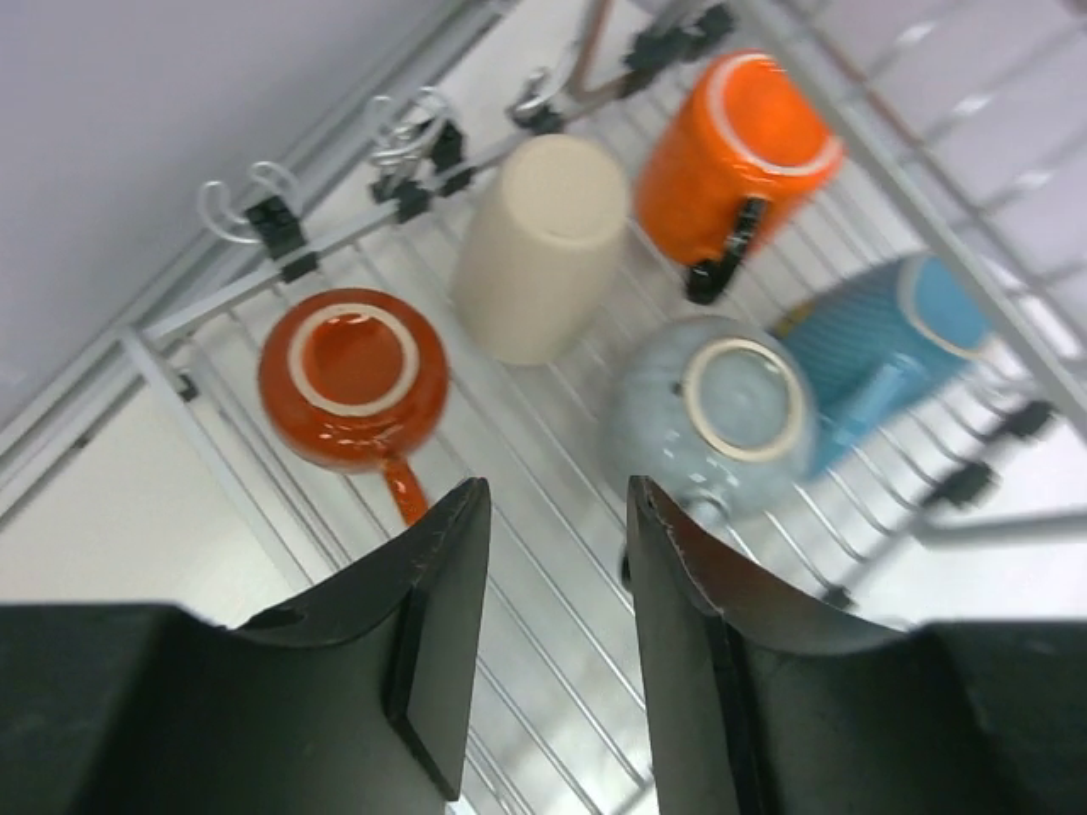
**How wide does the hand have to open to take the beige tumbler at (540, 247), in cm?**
roughly 6.7 centimeters

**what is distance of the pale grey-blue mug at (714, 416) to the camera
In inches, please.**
roughly 10.6 inches

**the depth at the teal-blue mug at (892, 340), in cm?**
roughly 29.1 centimeters

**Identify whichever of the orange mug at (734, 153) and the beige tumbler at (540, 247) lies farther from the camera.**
the orange mug

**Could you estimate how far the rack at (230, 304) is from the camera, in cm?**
roughly 30.9 centimeters

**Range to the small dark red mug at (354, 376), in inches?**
roughly 10.7 inches

